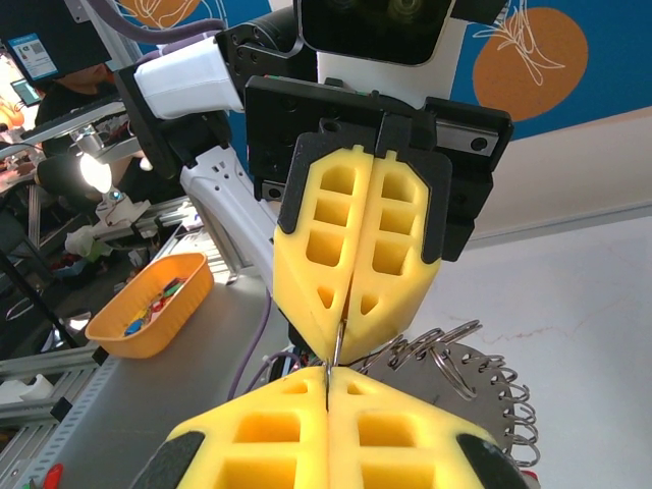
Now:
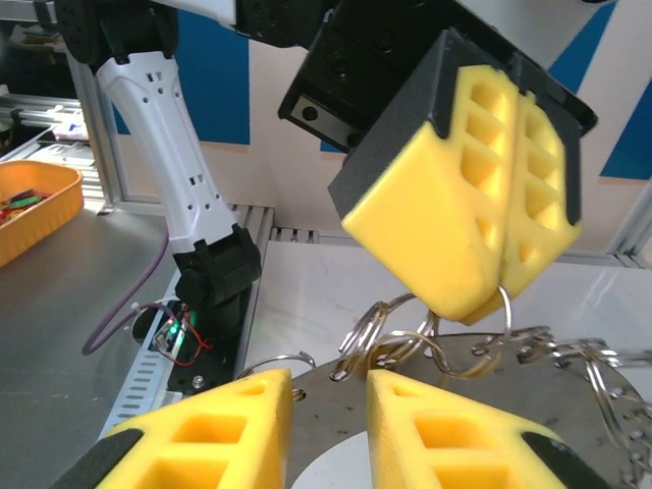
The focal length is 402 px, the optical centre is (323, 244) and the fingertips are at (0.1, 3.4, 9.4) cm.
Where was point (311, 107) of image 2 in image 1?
[273, 189]
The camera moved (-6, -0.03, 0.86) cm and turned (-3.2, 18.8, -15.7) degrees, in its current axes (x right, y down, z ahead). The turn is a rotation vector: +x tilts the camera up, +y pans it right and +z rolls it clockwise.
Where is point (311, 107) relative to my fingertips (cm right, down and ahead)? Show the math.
Match in image 1: (273, 189)
Lens distortion: small
Corrected for the turn = (273, 189) rotated by (3.2, -18.8, 15.7) degrees = (151, 128)
Parallax in x = 151 - 311 = -160 px
Pixels from centre = 151 - 323 = -172 px
Depth = (focal length * move right - pixels from centre * move ahead) / parallax = (402 * (-6) - (-172) * 0.86) / (-160) = (-2412 - (-147.92)) / (-160) = -2264.08 / (-160) = 14.2 cm
Right of the camera = (x - centre x) * depth / focal length = (311 - 323) * 14.2 / 402 = -0.4 cm
Down from the camera = (y - centre y) * depth / focal length = (107 - 244) * 14.2 / 402 = -4.8 cm
From the fingertips = (right, down, depth) - fingertips = (-0.4, -4.8, 14.2) - (0.1, 3.4, 9.4) = (-0.5, -8.2, 4.8) cm
Between the fingers? no
